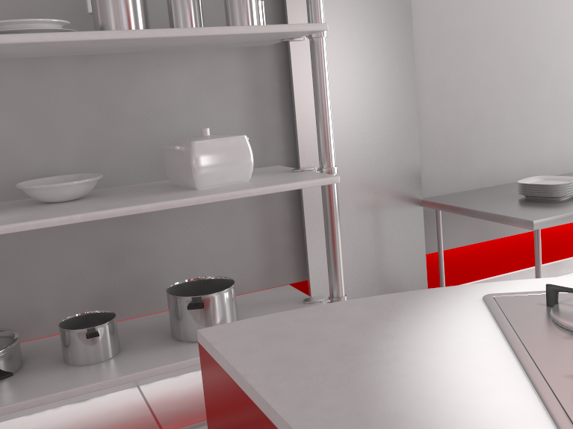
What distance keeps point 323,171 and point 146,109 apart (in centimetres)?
71

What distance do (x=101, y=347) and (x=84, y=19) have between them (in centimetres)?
116

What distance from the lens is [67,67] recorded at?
2.40 metres

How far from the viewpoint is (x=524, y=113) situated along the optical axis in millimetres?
3272

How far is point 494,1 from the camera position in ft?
10.2

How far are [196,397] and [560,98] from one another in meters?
2.32

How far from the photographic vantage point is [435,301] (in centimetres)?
103

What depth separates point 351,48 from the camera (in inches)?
109

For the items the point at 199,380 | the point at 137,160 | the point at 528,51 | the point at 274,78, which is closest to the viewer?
the point at 137,160

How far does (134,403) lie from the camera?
2796 millimetres

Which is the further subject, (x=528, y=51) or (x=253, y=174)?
(x=528, y=51)

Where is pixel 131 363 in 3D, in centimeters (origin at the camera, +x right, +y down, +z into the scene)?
(-49, 47, 213)

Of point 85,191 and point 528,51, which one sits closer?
point 85,191

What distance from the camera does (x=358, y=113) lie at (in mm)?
2815

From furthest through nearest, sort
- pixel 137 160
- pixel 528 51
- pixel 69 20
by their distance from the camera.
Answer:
pixel 528 51, pixel 137 160, pixel 69 20

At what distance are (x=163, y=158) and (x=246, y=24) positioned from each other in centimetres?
71

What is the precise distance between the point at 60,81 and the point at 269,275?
1130mm

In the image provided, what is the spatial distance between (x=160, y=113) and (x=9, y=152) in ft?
1.81

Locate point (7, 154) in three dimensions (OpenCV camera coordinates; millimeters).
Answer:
(-978, -211, 2357)

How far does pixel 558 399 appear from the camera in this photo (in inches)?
26.8

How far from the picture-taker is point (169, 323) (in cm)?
247

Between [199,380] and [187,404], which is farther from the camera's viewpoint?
[199,380]

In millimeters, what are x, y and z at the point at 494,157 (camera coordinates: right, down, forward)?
(1028, -284, 3233)
